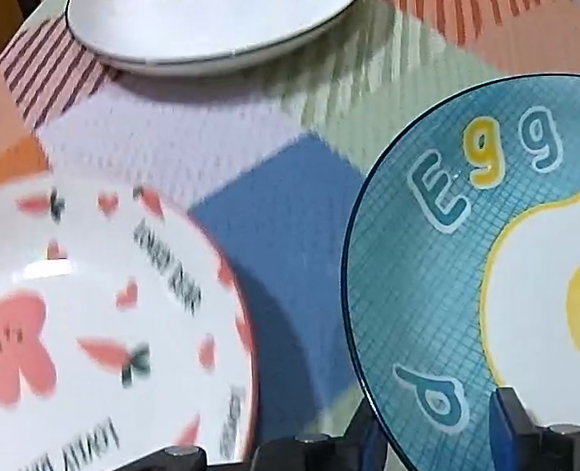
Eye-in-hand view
Input: Tell me the distance from the camera to the spot at (17, 290). Use cm.
Output: approx. 25.4 cm
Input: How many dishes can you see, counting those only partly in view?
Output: Three
Input: How far from the camera would you say the tablecloth at (299, 111) is in cm?
Output: approx. 32.4 cm
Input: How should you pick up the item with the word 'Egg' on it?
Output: Gently, by its rim
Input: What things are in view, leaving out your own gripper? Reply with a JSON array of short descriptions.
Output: ["teal plate with an egg design", "white plate with carrots and hearts", "white dish with a dark rim", "multicoloured patchwork-patterned cloth"]
